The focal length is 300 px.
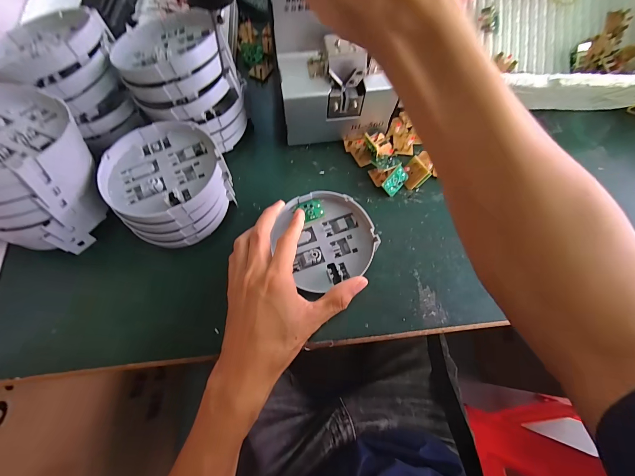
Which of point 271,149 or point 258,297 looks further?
point 271,149

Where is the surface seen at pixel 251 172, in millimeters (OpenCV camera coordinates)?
(-78, -77, 349)

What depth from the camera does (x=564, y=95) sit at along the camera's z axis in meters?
0.33

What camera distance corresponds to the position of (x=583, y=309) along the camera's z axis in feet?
0.53

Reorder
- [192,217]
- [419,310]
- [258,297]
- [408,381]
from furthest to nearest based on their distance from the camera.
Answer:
[408,381] → [419,310] → [192,217] → [258,297]

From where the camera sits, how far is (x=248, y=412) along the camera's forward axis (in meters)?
0.23

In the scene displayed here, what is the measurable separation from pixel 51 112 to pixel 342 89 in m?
0.26

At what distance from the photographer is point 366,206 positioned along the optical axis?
1.104 ft

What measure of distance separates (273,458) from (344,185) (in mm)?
389

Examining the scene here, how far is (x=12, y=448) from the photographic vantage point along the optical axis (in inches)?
13.36

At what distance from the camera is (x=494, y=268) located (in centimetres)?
18.1

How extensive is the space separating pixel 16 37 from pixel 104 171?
0.579 ft

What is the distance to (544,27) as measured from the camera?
373 mm

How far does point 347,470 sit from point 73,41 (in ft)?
1.81

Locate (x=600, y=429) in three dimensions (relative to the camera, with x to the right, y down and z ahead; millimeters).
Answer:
(153, 104, 160)

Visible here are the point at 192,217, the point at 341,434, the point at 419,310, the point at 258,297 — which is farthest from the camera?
the point at 341,434

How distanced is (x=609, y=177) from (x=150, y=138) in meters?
0.52

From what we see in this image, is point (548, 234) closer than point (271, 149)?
Yes

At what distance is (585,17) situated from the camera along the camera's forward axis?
37.1cm

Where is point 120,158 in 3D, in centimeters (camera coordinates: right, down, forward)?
(-18.7, -7.6, 28.2)

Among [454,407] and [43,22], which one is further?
[454,407]

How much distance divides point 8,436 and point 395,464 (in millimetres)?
456

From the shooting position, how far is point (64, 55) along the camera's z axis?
0.829 ft
